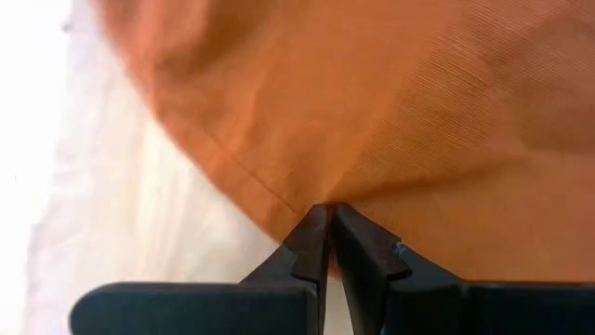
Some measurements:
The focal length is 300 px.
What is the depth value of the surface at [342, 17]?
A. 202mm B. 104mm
B

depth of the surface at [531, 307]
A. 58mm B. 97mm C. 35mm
C

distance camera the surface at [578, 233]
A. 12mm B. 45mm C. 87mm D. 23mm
C

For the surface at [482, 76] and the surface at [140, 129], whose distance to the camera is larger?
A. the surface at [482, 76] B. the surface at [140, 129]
B

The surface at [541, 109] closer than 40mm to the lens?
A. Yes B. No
B

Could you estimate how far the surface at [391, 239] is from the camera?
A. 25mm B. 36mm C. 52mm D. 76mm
D

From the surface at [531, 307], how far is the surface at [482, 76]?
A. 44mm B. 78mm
B

